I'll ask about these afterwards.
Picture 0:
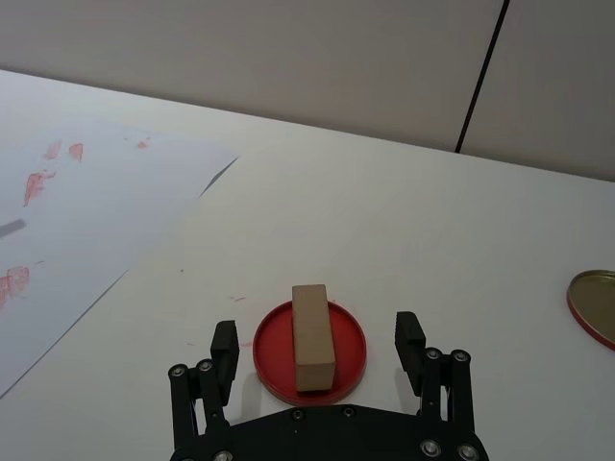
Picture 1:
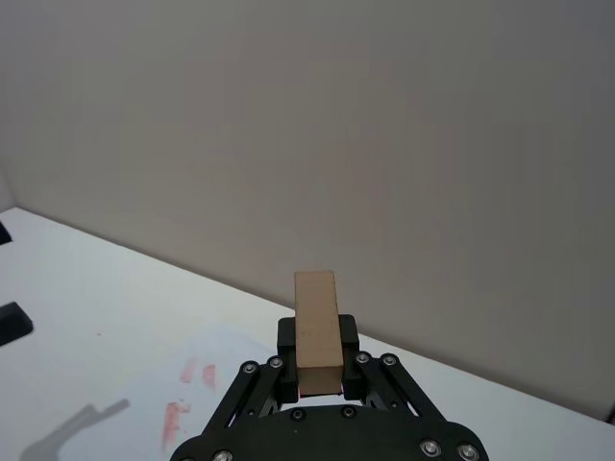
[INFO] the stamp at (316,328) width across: 18 millimetres
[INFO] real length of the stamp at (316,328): 52 millimetres
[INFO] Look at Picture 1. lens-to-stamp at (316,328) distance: 159 millimetres
